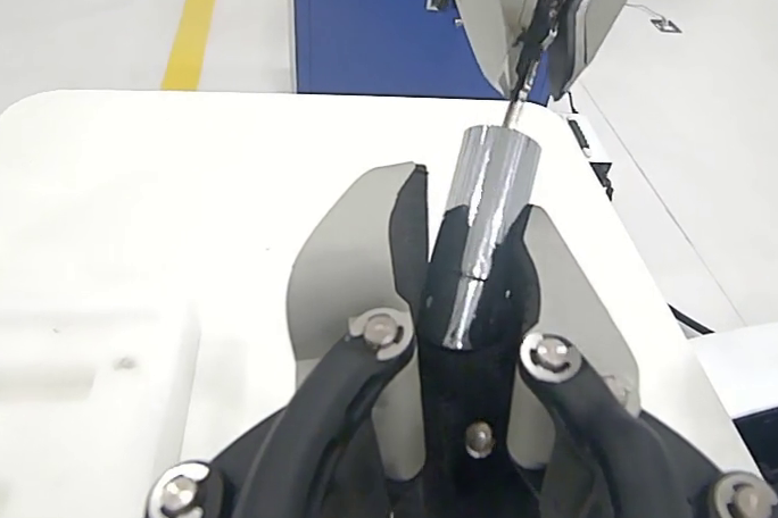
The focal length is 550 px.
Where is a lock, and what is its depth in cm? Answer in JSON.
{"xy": [476, 255], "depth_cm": 10.9}
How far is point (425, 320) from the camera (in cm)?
10.6
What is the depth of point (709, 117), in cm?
211.6
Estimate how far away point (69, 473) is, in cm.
28.0
